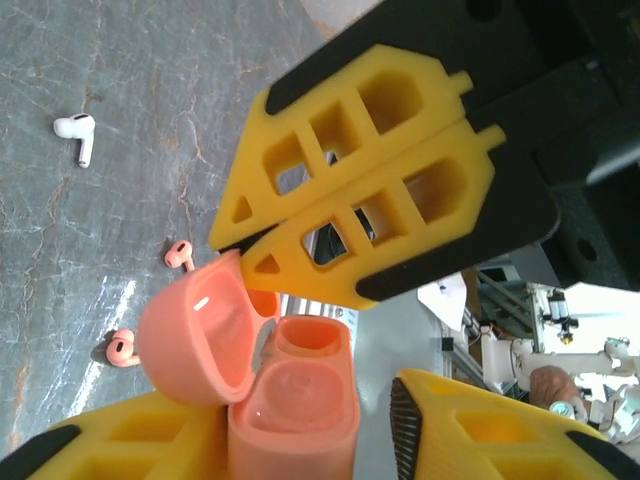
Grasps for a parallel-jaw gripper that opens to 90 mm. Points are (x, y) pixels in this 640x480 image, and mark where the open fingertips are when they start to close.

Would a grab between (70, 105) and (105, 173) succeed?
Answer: Yes

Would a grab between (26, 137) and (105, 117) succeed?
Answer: Yes

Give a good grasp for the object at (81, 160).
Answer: [[23, 117], [113, 140]]

